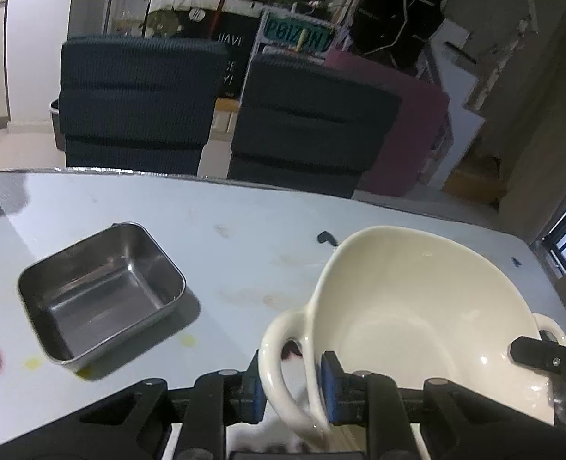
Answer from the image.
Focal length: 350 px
Input: what depth is the rectangular steel dish seen at (103, 291) at
Give it in mm. No need to be exact.
Output: 304 mm
Input: How far are the pale table seen at (228, 217) and the rectangular steel dish seen at (103, 291) from each other? Give it in mm. No need to be exact.
Output: 181 mm
Input: Does pixel (307, 265) lie beyond 530 mm of the camera? (yes/no)
Output: No
Input: I want to know how far the cream bowl seen at (413, 309) is from the camera. Give it in mm. No need to be exact.
Output: 208 mm
Input: Find the distance between the pale table seen at (228, 217) and the camera. Give it in mm. No need to be exact.
Output: 430 mm
Input: Measure the straight-line distance from pixel (124, 125) to the cream bowl seen at (413, 309). Give it in mm. No need to be exact.
Output: 766 mm
